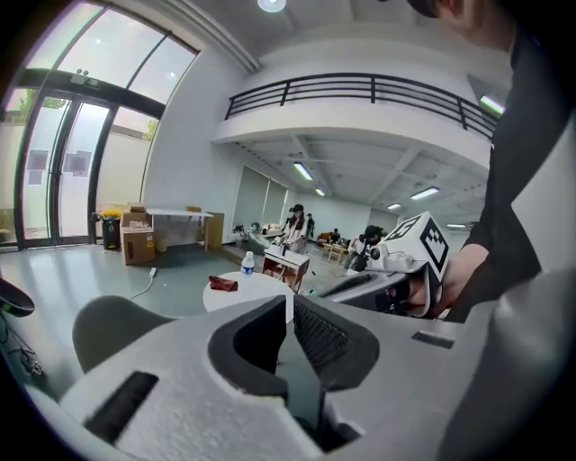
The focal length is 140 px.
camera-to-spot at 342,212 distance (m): 4.97
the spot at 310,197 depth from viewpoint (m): 5.44
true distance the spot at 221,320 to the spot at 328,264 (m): 4.27
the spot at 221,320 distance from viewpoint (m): 0.07
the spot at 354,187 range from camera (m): 4.47
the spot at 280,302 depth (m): 0.10
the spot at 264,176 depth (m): 4.53
